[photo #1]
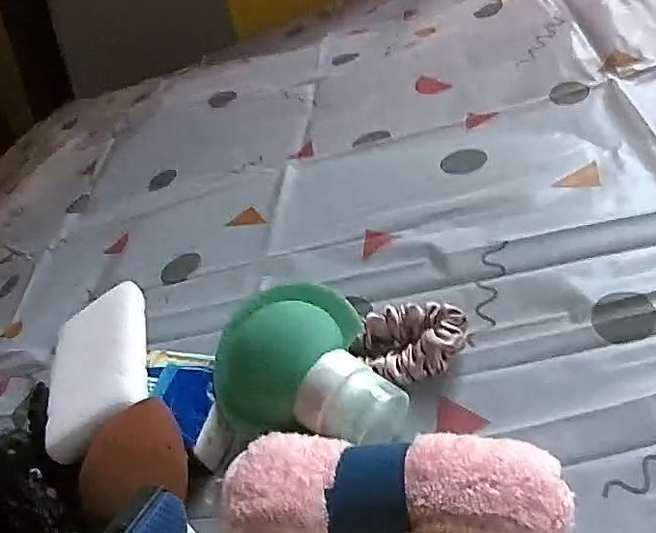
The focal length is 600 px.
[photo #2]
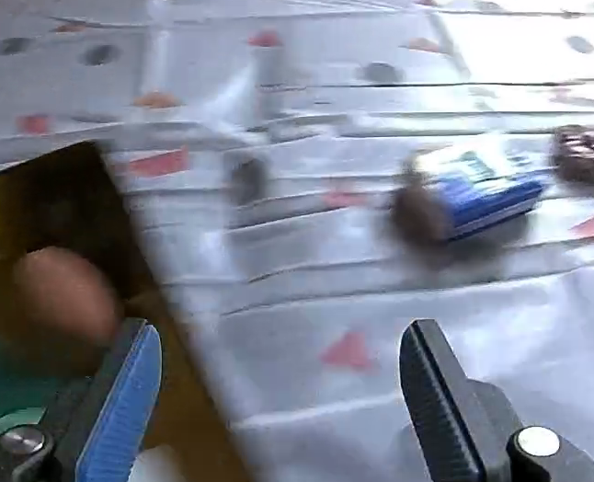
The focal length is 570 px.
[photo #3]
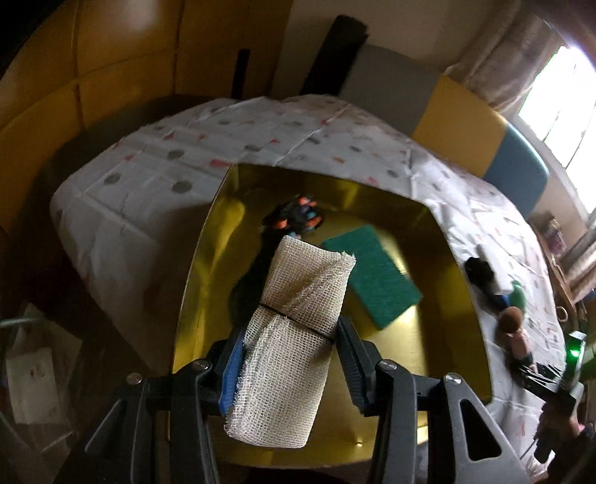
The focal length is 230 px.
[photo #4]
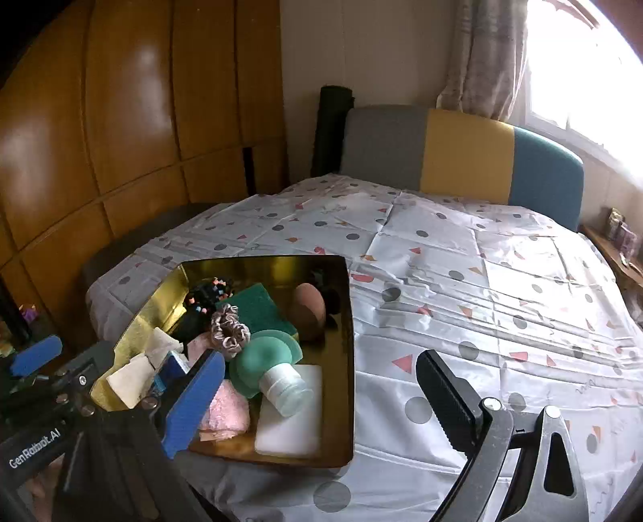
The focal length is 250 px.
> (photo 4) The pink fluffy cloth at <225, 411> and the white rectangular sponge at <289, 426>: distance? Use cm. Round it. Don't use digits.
Six centimetres.
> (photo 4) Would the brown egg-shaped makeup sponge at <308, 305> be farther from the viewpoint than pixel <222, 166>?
No.
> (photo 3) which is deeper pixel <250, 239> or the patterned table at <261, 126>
The patterned table at <261, 126>.
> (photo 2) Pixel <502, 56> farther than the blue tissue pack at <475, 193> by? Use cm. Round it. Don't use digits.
Thirteen centimetres.
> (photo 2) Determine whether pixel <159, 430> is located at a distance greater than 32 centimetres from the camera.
No.
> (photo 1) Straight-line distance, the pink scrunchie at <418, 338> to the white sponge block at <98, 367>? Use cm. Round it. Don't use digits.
Sixteen centimetres.
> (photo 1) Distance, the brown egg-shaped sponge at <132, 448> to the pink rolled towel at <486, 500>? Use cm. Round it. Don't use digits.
Fourteen centimetres.
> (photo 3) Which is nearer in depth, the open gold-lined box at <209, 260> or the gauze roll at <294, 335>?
The gauze roll.
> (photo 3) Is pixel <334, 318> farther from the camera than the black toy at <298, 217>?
No.
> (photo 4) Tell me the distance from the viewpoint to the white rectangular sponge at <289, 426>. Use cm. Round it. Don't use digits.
Nineteen centimetres.
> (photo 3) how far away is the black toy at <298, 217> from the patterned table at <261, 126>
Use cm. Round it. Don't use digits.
Thirty-three centimetres.
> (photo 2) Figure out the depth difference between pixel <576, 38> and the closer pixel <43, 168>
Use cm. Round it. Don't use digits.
Sixteen centimetres.
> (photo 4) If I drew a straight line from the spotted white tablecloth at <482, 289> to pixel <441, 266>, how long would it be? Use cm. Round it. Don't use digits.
Nine centimetres.
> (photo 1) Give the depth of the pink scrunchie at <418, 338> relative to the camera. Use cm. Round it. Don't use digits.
Twenty-seven centimetres.
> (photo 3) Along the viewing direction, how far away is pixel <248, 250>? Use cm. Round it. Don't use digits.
Twenty-four centimetres.
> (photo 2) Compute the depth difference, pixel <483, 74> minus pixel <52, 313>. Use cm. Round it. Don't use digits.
Eighteen centimetres.
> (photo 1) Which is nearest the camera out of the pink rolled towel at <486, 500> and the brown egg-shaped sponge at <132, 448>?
The pink rolled towel.
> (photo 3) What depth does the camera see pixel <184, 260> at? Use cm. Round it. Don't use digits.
Twenty-one centimetres.
